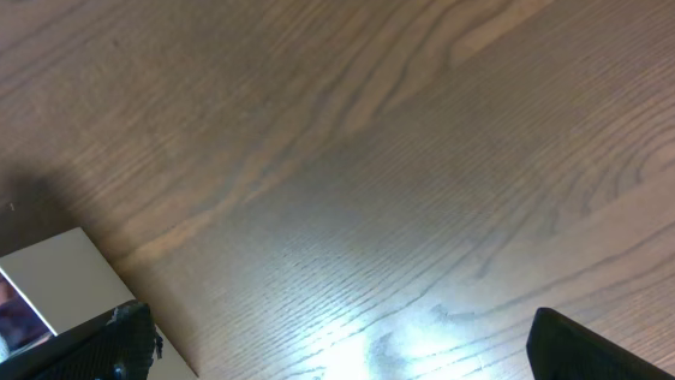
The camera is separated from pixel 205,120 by 0.346 m.
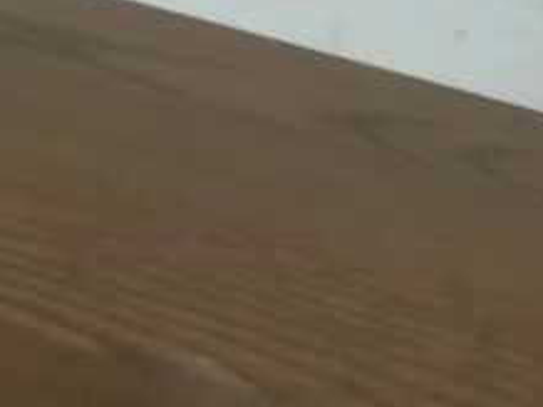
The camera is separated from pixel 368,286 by 0.397 m.
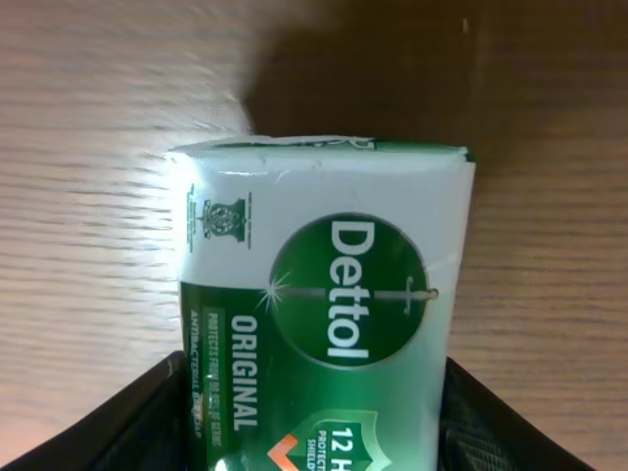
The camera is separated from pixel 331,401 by 0.072 m.
